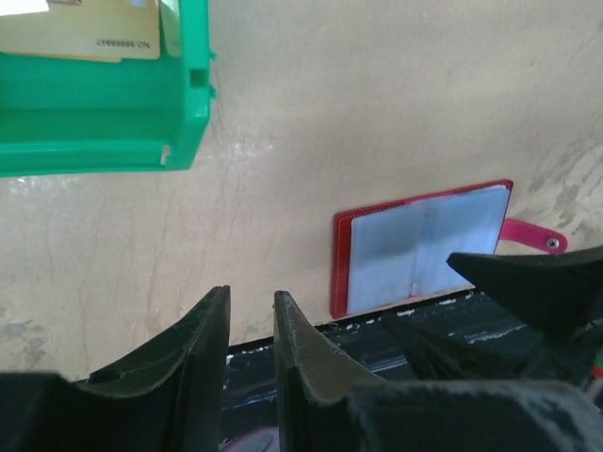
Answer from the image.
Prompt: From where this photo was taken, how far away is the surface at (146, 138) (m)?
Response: 0.189 m

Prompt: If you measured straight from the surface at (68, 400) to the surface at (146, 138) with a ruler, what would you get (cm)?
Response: 17.6 cm

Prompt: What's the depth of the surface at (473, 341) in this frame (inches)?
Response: 17.1 in

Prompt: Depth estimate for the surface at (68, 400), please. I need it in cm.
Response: 3.2 cm

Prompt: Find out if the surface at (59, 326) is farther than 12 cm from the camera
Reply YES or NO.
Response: YES

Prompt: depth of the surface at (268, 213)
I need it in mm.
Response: 281 mm

